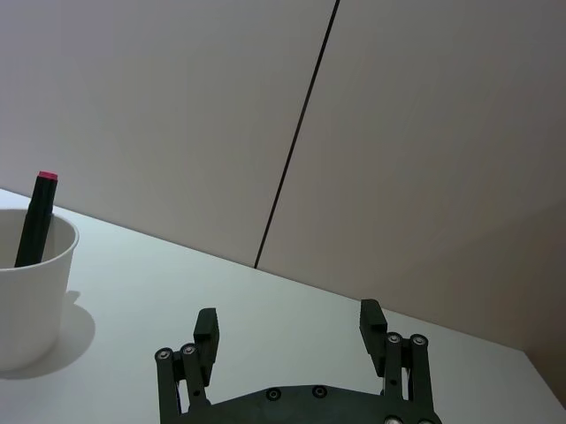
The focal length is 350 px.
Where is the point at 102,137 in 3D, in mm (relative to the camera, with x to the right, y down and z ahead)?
(-243, -103, 472)

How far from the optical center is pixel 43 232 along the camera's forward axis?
0.29 metres

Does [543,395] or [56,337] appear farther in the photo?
[543,395]

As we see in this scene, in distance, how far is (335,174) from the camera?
456mm

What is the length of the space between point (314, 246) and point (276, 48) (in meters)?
0.27

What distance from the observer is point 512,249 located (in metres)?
0.47

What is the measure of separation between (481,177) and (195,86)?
1.230 ft

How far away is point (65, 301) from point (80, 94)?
0.873ft

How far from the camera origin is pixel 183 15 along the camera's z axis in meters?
0.40

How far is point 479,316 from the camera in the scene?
51.8 cm

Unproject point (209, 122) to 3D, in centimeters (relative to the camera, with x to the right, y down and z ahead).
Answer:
(-9.1, -11.6, 44.8)

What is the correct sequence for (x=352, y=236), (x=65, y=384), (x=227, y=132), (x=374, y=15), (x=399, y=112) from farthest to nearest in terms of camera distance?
(x=352, y=236) > (x=227, y=132) > (x=399, y=112) > (x=374, y=15) > (x=65, y=384)

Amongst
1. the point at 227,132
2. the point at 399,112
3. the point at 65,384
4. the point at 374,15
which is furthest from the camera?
the point at 227,132

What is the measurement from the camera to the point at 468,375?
0.45m

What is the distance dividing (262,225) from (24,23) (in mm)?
389

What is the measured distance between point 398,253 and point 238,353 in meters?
0.26

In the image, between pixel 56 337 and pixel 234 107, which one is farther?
pixel 234 107

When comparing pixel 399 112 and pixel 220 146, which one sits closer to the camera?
pixel 399 112

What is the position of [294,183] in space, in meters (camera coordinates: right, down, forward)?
(0.020, -0.039, 0.468)

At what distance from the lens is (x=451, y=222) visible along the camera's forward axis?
18.22 inches

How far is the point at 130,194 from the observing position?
1.652 feet

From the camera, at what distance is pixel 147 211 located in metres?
0.51

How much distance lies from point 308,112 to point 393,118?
0.10 meters
